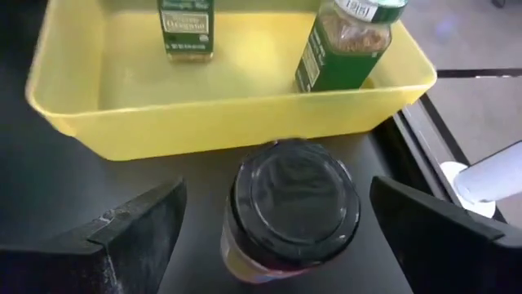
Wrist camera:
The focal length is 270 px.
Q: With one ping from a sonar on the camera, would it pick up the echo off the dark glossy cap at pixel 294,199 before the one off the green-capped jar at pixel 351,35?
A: yes
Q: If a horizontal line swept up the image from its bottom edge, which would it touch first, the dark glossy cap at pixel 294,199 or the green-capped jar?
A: the dark glossy cap
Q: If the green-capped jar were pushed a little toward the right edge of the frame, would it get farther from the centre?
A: yes
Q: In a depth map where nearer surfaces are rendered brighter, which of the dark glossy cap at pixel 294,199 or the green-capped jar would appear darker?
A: the green-capped jar
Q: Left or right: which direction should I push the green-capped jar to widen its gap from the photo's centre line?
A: right
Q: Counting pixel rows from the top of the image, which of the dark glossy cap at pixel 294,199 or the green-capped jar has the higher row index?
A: the dark glossy cap
